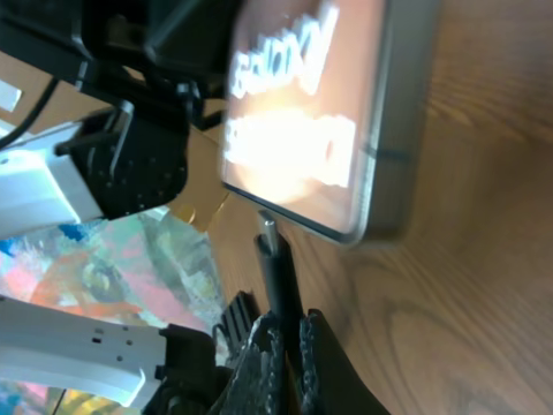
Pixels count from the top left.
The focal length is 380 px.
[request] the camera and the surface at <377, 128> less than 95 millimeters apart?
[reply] yes
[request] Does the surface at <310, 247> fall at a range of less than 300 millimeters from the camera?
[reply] no
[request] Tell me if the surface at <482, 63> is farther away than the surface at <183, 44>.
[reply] yes
